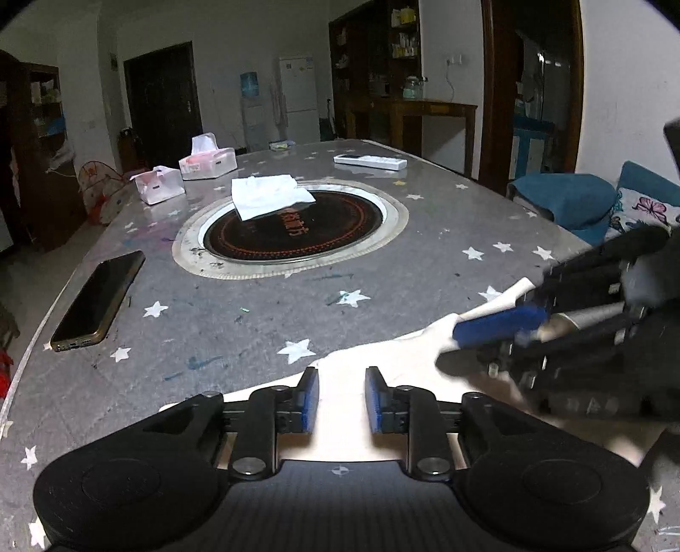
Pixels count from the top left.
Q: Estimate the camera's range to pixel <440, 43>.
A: 77.7 in.
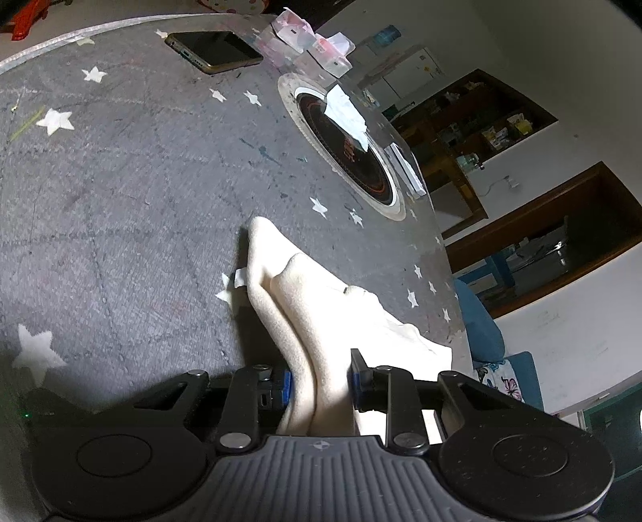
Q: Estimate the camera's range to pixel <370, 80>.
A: 146.2 in.
